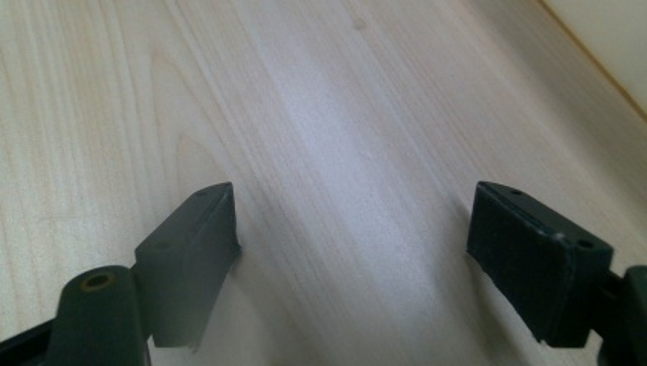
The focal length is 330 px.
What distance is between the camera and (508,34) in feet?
0.432

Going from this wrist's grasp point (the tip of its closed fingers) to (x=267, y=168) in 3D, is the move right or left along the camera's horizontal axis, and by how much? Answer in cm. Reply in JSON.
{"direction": "left", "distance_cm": 2.8}

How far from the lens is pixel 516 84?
124mm

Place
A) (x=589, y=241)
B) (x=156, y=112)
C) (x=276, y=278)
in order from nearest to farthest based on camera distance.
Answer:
1. (x=589, y=241)
2. (x=276, y=278)
3. (x=156, y=112)

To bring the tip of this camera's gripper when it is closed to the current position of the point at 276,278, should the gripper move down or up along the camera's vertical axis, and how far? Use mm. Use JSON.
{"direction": "down", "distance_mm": 21}

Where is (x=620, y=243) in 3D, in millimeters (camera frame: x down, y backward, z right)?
(19, -104, 94)

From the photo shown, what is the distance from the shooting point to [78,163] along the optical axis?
11.6 cm

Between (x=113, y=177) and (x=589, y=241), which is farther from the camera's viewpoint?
(x=113, y=177)

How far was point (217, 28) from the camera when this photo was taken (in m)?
0.136

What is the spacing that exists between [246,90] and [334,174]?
48 mm

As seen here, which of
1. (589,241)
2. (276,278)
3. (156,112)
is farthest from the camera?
(156,112)

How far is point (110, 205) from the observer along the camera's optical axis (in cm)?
11.1

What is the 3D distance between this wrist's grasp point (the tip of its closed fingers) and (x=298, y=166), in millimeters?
22

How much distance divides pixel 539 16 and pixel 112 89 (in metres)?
0.173

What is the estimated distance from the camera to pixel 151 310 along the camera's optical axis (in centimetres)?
6.3

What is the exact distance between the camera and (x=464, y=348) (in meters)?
0.095

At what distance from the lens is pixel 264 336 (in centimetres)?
9.7

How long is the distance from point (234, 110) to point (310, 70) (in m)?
0.033

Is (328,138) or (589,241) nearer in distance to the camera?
(589,241)

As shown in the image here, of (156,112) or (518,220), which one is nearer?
(518,220)

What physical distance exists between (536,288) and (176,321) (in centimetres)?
7.3

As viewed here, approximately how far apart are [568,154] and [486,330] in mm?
67

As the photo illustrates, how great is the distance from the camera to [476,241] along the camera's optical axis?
3.65 inches

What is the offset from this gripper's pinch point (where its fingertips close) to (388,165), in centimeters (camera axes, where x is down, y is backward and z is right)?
(-1.5, -0.1, 1.4)

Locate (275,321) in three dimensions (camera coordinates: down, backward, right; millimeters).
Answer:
(41, -98, -14)

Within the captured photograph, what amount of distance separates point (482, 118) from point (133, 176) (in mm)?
125

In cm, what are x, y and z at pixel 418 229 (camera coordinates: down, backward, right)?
(1.5, -10.6, 3.1)
